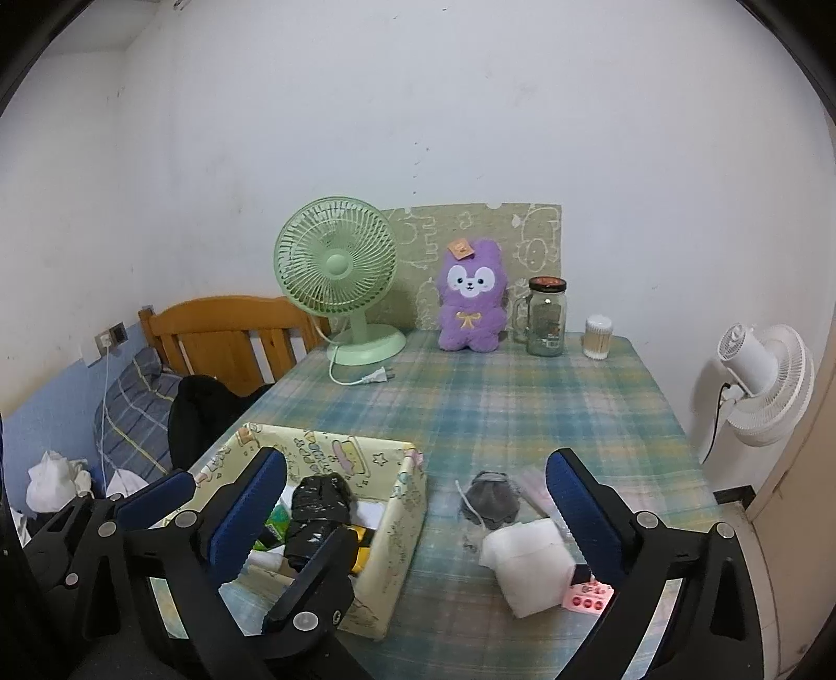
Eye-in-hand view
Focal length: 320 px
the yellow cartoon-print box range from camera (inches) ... 8.9
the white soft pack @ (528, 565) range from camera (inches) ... 8.6
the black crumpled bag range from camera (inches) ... 9.7
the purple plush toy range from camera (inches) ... 23.4
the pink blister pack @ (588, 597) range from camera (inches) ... 7.0
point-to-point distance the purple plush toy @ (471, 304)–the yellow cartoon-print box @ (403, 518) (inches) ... 17.6
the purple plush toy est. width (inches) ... 4.8
